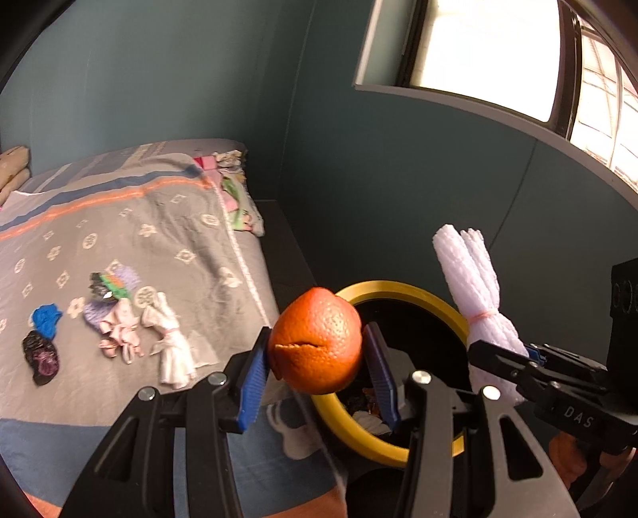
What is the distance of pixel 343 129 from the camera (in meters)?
0.81

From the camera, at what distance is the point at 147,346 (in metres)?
0.28

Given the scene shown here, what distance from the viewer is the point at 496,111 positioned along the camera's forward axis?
0.923 feet

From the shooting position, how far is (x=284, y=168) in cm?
154.6

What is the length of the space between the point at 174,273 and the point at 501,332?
0.47 meters

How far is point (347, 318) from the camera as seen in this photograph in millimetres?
105

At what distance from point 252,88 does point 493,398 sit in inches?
66.89

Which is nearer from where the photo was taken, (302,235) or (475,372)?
(475,372)

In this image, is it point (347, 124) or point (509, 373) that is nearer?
point (509, 373)

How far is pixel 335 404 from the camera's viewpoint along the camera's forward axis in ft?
0.69

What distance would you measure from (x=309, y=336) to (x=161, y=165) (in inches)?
33.91

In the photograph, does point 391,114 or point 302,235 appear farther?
point 302,235

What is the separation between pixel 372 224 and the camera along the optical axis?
714 mm

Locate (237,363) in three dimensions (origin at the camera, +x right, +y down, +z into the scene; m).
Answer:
(-0.032, 0.037, 0.088)

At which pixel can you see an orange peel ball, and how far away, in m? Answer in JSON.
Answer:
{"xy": [316, 339], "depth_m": 0.094}

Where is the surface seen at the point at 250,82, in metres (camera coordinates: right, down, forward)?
(-0.424, -1.174, 1.150)

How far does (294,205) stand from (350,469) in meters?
1.34

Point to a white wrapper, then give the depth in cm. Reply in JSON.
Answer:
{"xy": [172, 355], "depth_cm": 25.8}

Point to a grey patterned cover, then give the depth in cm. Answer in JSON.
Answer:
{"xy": [132, 239], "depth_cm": 41.7}

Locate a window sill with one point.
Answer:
(459, 104)

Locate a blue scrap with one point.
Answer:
[46, 317]

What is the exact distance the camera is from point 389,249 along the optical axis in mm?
650

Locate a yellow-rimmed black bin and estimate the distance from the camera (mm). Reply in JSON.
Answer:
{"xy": [403, 291], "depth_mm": 372}
